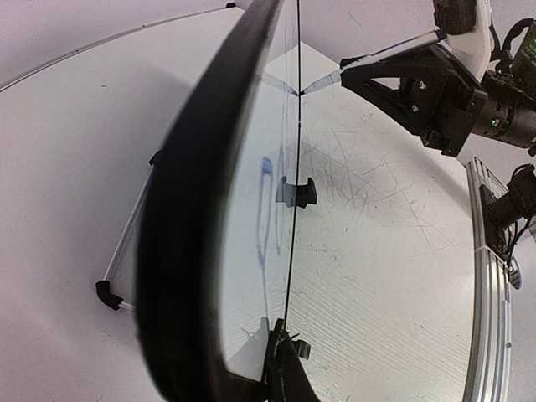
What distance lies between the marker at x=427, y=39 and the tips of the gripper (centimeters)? approx 23.0cm
